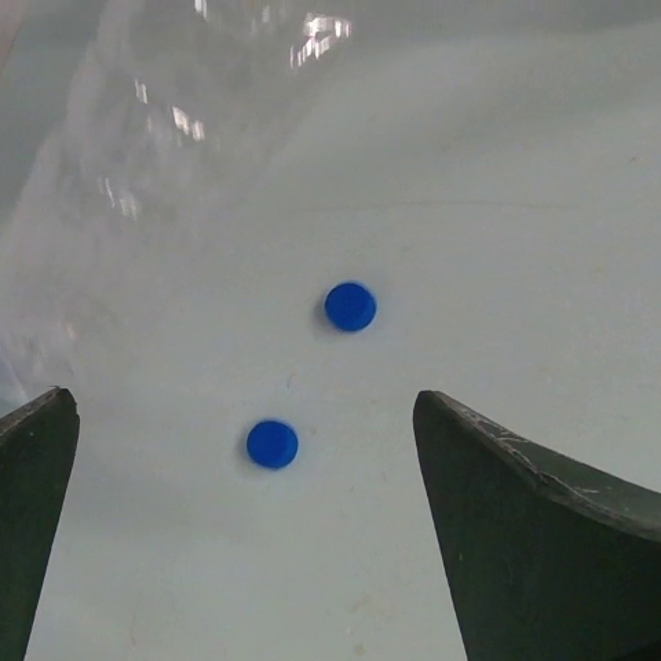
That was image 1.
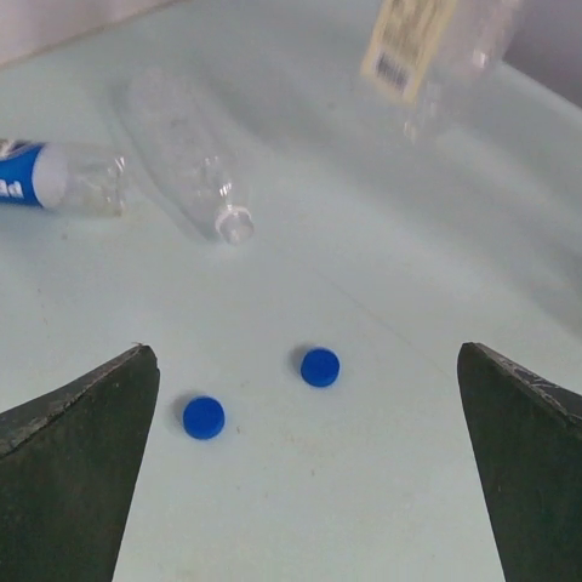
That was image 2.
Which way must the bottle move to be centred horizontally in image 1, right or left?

Right

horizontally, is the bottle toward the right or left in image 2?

Left

